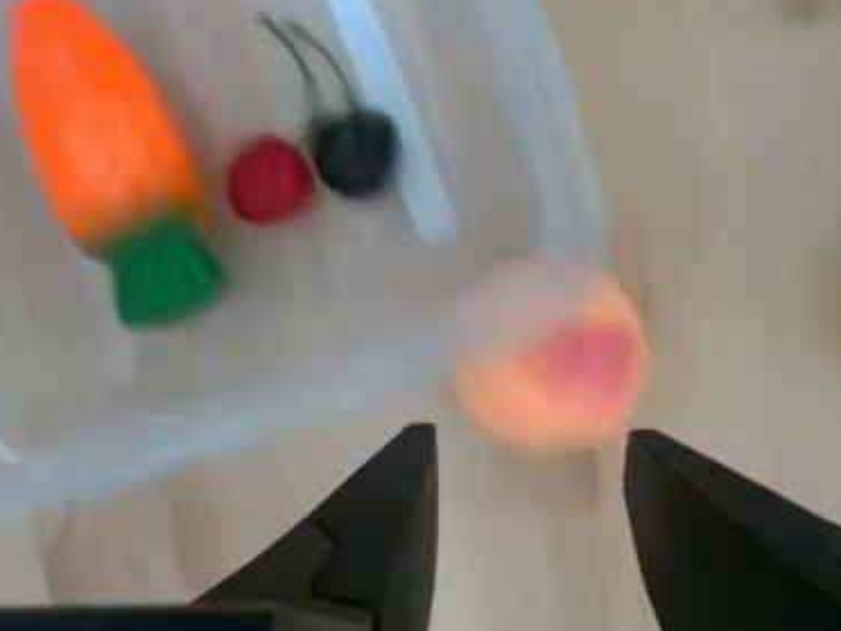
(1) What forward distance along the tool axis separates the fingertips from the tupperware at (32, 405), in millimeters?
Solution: roughly 115 mm
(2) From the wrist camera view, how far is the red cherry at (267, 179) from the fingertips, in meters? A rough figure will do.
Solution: roughly 0.12 m
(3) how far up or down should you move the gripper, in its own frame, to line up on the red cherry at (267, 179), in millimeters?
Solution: 26 mm up
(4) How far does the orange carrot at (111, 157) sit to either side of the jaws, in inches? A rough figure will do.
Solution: 4 in to the left
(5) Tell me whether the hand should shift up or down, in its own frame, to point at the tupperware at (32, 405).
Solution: down
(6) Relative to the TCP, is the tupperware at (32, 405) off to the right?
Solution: no
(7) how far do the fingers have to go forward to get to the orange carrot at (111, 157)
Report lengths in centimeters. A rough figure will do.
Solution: roughly 9 cm
